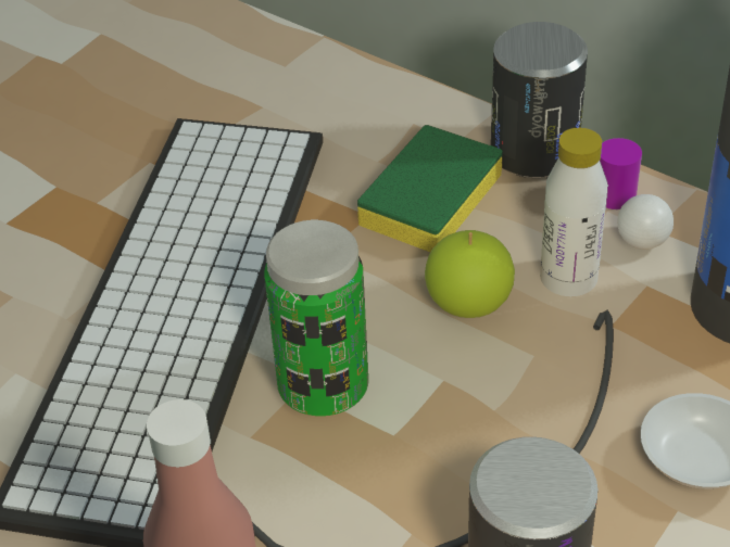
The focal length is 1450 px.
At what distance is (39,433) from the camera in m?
1.003

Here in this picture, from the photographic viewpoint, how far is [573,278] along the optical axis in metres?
1.091

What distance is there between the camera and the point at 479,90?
1.604m

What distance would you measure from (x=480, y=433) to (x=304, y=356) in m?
0.137

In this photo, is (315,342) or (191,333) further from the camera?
(191,333)

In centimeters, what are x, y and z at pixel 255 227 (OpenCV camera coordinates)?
(-8.6, -3.7, 114.8)

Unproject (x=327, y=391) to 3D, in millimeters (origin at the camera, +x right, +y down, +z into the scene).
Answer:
(-26, 81, 1002)

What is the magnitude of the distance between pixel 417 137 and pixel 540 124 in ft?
0.350

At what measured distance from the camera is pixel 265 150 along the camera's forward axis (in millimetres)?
1217

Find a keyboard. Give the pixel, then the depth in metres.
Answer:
[158, 330], 1.071 metres

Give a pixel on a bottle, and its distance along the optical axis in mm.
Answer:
(574,215), 1048 mm

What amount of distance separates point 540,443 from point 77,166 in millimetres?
547

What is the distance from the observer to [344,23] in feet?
5.496

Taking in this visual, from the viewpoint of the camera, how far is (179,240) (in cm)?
114.1

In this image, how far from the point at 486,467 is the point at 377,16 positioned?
883mm

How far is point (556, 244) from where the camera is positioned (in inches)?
42.27

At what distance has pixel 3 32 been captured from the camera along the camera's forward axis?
1388 mm

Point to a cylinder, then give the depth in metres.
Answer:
(620, 170), 1.145 metres

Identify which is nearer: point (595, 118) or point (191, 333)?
point (191, 333)

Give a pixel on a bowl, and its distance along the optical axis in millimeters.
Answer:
[702, 441], 995 millimeters
